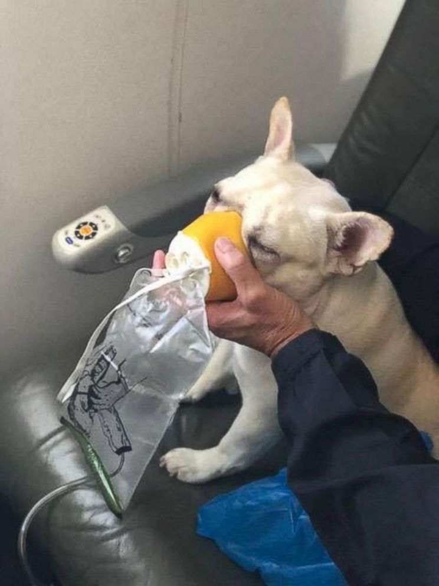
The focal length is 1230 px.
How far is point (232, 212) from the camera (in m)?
1.155
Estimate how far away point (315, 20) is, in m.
1.504
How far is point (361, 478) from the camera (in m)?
1.065
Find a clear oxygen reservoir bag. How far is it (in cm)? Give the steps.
Location: (137, 376)
Edge pixels: (105, 500), (180, 272)
Size in the image = √((180 - 105)² + (500 - 272)²) = 240 px
True size ≈ 23.0 cm
Depth = focal length × true size / size in the image = 1230 × 23.0 / 240 = 117.9 cm
